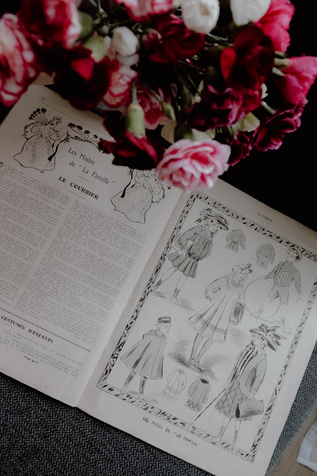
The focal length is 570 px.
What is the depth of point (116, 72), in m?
0.46
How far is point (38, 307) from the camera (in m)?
0.66
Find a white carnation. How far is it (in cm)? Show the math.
Pixel: (124, 41)
Opposite edges: (116, 27), (131, 54)
Span in pixels = √((131 - 116)² + (54 - 27)²) = 31 px
Real span ≈ 2.4 cm
Depth = focal length × real span / span in pixels = 570 × 2.4 / 31 = 44.1 cm
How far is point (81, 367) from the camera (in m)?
0.66
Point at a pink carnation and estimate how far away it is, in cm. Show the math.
Pixel: (193, 163)
Opposite edges: (158, 171), (229, 155)
Span in pixels = √((229 - 158)² + (171 - 155)²) = 73 px
Real span ≈ 5.8 cm
Depth = focal length × real span / span in pixels = 570 × 5.8 / 73 = 45.3 cm
